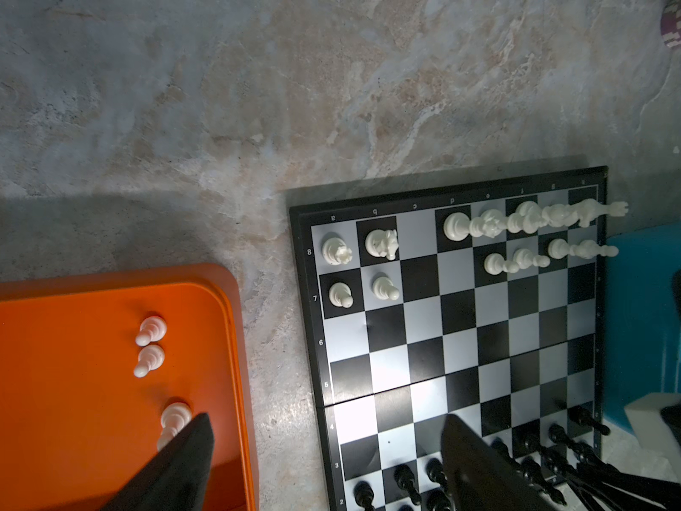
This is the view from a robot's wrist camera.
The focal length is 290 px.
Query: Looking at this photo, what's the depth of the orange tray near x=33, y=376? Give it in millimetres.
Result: 175mm
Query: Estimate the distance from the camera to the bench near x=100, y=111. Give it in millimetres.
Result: 175mm
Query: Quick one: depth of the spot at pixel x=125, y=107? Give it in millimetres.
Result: 178mm
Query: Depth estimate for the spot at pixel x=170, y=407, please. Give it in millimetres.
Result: 194mm
